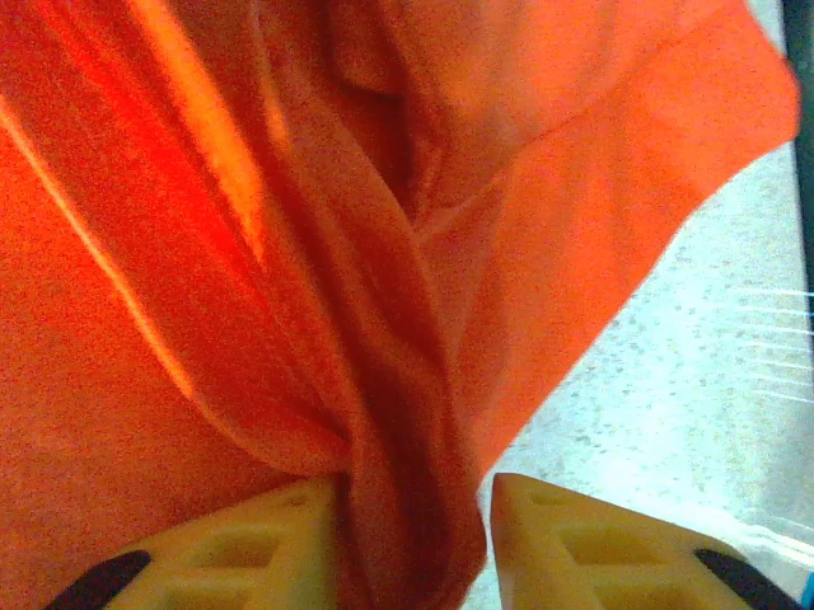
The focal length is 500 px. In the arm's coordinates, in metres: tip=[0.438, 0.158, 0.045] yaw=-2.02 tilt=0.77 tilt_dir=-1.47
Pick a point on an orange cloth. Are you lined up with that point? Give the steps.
Orange cloth: at (365, 276)
Where the gripper would land if it went straight down: (416, 494)
Gap right in the picture ≈ -0.007 m
Gap up in the picture ≈ 0.041 m
Picture right, in the arm's axes = (cos(yaw), sin(yaw)) = (cos(-2.02), sin(-2.02)) = (-0.434, -0.901)
Picture up, in the arm's axes = (-sin(yaw), cos(yaw)) = (0.901, -0.434)
Move = gap right × picture right + gap up × picture up = -0.007 × (-0.434, -0.901) + 0.041 × (0.901, -0.434) = (0.040, -0.011) m
New position = tip + move = (0.438, 0.158) + (0.040, -0.011) = (0.478, 0.147) m
Length of the move = √(0.040² + (-0.011)²) = 0.041 m
Lined up (within 0.02 m)? 0.041 ≥ 0.02, so no
